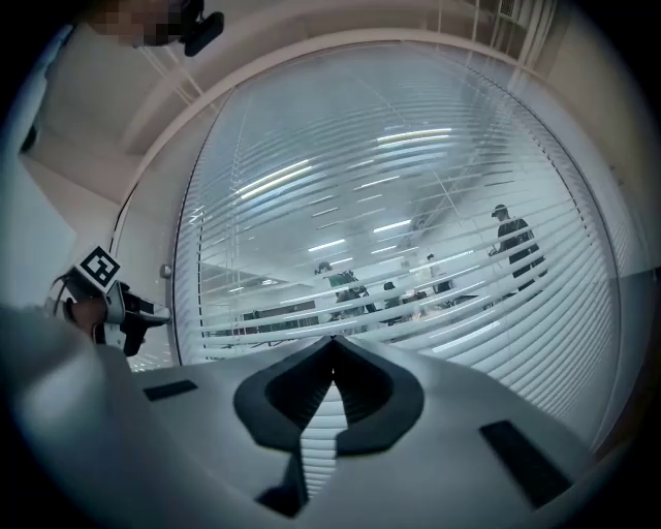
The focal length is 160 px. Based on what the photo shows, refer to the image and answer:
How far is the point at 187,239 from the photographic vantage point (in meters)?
0.27

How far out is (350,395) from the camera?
0.08 m

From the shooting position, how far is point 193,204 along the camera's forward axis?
29.0 cm

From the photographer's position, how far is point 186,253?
25.6 cm

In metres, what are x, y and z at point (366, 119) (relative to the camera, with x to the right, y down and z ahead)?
(0.065, -0.264, 0.226)

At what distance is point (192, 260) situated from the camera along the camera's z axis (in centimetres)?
24.9

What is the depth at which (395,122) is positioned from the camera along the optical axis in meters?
0.21

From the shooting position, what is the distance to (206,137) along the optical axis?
0.39 m

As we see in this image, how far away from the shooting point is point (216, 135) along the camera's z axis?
36.6 centimetres

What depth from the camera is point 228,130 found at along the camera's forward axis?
34.8 cm
